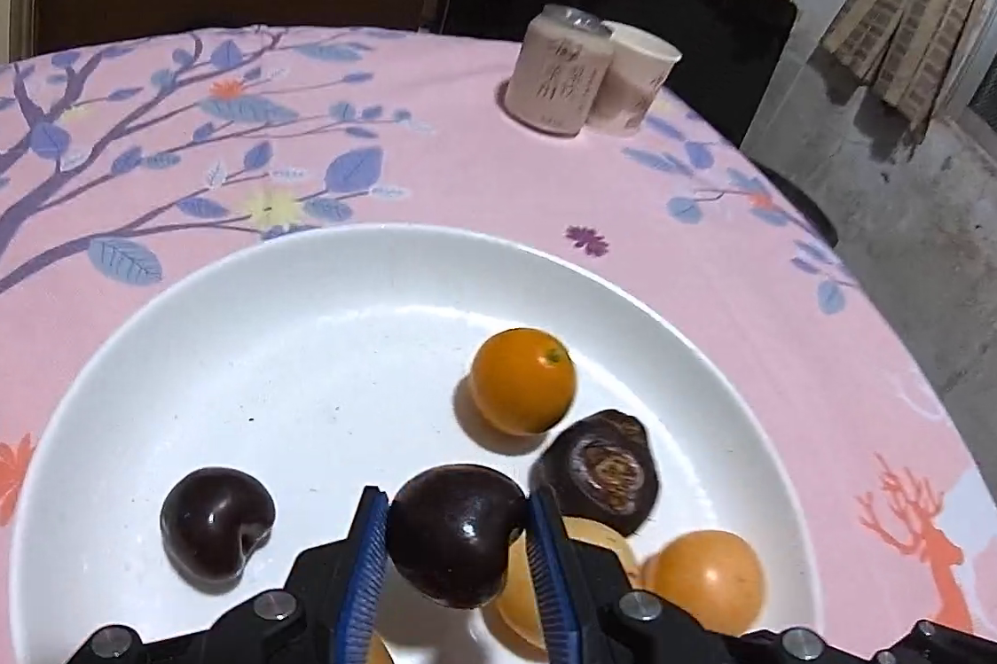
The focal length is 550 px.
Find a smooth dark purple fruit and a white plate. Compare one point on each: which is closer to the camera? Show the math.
Smooth dark purple fruit: pixel (455, 519), depth ≈ 11.0 cm
White plate: pixel (308, 363), depth ≈ 19.0 cm
Depths: 11.0 < 19.0
Closer: smooth dark purple fruit
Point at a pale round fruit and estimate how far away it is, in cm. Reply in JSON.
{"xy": [707, 571], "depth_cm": 14.9}
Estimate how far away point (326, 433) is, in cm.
18.0
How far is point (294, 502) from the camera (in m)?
0.163
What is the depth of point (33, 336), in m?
0.173
